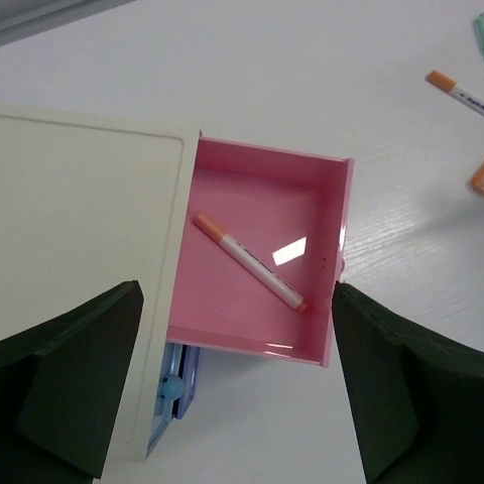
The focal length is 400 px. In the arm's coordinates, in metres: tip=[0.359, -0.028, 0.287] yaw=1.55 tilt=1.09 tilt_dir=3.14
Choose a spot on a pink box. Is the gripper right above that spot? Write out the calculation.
Pink box: at (279, 201)
Going straight down, the gripper lands at: (252, 313)
Gap right in the picture ≈ 0.026 m
Gap up in the picture ≈ 0.098 m
Picture right, in the arm's axes = (cos(yaw), sin(yaw)) = (cos(1.55), sin(1.55)) = (0.021, 1.000)
Picture up, in the arm's axes = (-sin(yaw), cos(yaw)) = (-1.000, 0.021)
Move = gap right × picture right + gap up × picture up = 0.026 × (0.021, 1.000) + 0.098 × (-1.000, 0.021) = (-0.097, 0.028) m
Goal = tip + move = (0.359, -0.028) + (-0.097, 0.028) = (0.262, 0.000) m
Distance to move = √((-0.097)² + 0.028²) = 0.101 m
Lined up (within 0.02 m)? 0.101 ≥ 0.02, so no
